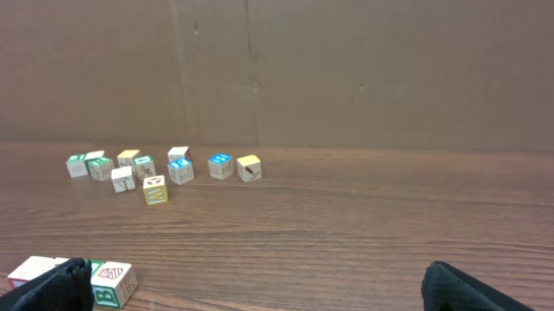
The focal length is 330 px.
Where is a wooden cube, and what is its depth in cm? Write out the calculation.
Location: (157, 196)
Opposite edges: (152, 177), (157, 202)
Apparent span = sqrt((157 - 152)**2 + (202 - 177)**2) = 25 px
Actual span ~ 3.8 cm
Distance = focal length * actual span / apparent span = 330 * 3.8 / 25 = 50.2 cm
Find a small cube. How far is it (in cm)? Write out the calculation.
Location: (113, 281)
Opposite edges: (111, 307), (116, 262)
Apparent span = sqrt((116 - 111)**2 + (307 - 262)**2) = 45 px
Actual span ~ 4.2 cm
Distance = focal length * actual span / apparent span = 330 * 4.2 / 45 = 30.8 cm
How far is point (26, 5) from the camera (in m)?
0.665
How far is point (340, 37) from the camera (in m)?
0.545
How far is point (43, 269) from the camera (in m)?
0.332
